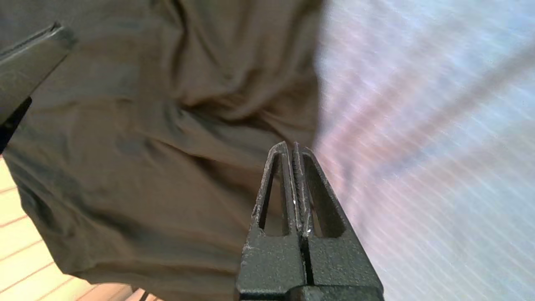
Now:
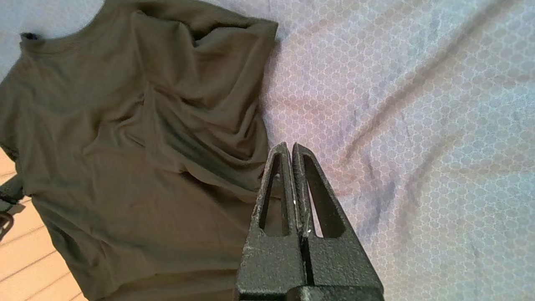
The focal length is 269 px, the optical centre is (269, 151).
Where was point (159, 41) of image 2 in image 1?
out of view
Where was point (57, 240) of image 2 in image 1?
[27, 201]
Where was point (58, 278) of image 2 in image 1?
hidden
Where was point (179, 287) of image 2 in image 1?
[162, 280]
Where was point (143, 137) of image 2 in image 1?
[129, 88]
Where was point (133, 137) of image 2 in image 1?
[118, 87]
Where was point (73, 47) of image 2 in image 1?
out of view
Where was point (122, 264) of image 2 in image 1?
[98, 241]
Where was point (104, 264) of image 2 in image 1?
[80, 236]
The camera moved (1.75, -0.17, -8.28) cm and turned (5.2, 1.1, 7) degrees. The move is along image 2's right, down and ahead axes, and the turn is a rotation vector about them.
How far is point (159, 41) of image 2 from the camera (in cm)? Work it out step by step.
Same point in image 1: out of view, so can't triangulate
Estimated depth ≈ 26.4 cm
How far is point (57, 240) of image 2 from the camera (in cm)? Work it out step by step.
Same point in image 1: (27, 201)
Lens distortion: small
Corrected for the turn = (27, 201) rotated by (-5.2, -1.1, -7) degrees = (21, 259)
Parallax in x = 21 - 57 = -36 px
Pixels from centre = 21 - 269 = -248 px
Depth = (focal length · move right - pixels from centre · move ahead) / parallax = (269 · 1.75 - (-248) · (-8.28)) / (-36) = (470.75 - 2053.44) / (-36) = -1582.69 / (-36) = 44.0 cm
